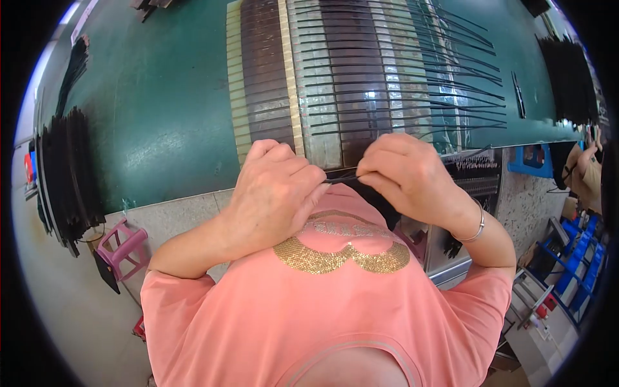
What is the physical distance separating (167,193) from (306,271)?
0.839ft

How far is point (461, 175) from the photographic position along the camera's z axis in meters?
0.470

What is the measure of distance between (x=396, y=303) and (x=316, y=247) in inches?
3.98

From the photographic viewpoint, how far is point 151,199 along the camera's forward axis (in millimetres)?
259

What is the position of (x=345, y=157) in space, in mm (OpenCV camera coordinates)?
(38, -38, 241)

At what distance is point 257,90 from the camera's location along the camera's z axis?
0.693 feet

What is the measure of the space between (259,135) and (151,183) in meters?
0.218

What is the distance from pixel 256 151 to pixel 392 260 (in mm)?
181

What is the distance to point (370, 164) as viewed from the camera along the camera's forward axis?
0.181m

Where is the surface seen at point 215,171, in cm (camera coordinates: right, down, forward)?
(-13.6, -2.3, 24.9)

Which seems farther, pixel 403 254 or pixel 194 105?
pixel 194 105

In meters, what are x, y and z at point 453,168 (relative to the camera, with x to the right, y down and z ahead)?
(0.413, -0.058, 0.483)

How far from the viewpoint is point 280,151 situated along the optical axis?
19.7 cm

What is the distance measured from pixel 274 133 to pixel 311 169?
0.079m

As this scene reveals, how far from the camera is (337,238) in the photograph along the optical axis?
0.683ft

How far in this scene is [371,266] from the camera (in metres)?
0.184

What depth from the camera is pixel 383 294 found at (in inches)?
6.47

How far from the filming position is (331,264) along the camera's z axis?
7.12 inches

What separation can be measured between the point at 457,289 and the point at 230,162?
380mm

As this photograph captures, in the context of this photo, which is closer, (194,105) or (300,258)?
(300,258)
